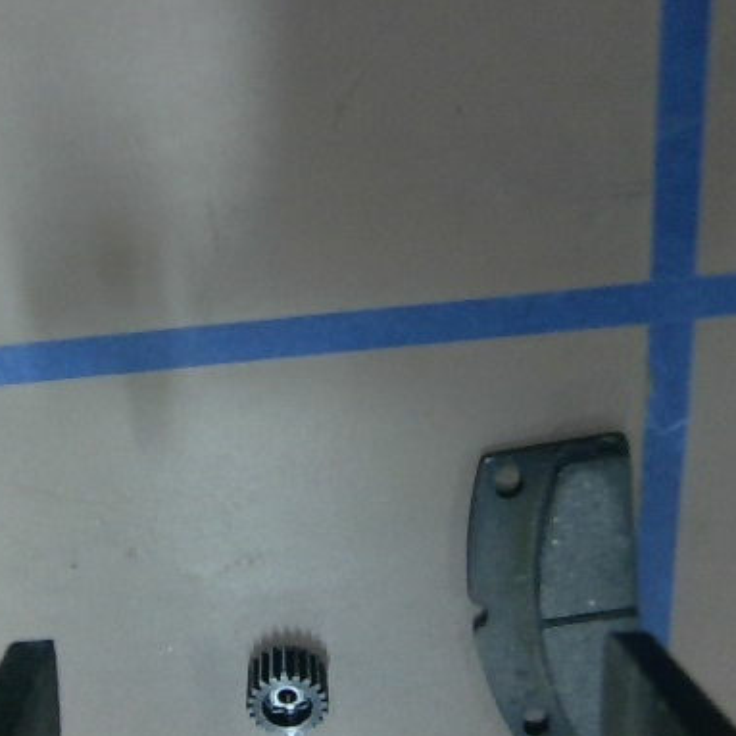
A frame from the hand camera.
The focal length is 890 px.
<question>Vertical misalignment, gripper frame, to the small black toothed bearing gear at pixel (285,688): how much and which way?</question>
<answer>down by 1.7 inches</answer>
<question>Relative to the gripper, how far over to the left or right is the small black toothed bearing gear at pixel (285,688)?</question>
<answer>left by 0.2 inches</answer>
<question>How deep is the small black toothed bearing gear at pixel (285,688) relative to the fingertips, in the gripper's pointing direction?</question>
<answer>2.7 inches</answer>
